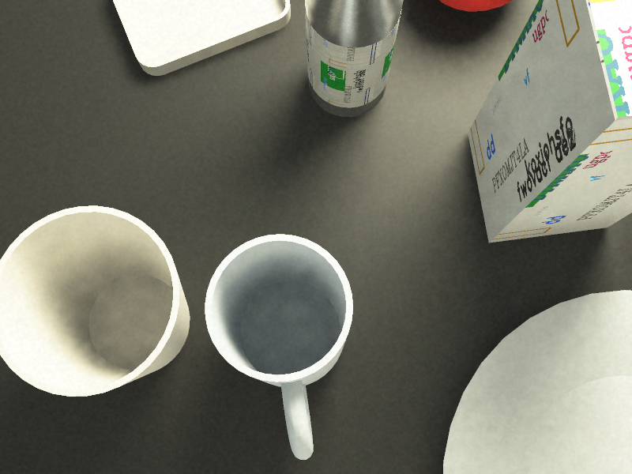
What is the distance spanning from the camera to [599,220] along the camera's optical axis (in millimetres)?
411

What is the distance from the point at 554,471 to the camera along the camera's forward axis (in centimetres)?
39.9

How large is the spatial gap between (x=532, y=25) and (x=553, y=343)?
18.5 centimetres

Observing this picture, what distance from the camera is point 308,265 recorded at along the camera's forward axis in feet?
1.19

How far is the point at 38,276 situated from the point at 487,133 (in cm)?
25.7

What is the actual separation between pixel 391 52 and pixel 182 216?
161 millimetres

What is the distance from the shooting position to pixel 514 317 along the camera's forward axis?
423mm

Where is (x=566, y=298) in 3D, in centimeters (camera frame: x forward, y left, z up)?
(42.6, -15.1, -3.7)

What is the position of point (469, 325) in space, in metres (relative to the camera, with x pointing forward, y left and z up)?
(0.423, -0.092, -0.053)

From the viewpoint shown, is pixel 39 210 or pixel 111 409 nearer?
pixel 111 409

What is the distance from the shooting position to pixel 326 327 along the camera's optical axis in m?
0.42

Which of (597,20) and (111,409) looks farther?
(111,409)

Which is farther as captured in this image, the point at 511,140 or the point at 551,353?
the point at 551,353

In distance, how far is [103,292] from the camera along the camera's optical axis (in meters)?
0.42

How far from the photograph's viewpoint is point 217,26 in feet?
1.53

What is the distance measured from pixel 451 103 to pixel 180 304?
0.23 meters

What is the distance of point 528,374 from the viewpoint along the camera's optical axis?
1.323ft
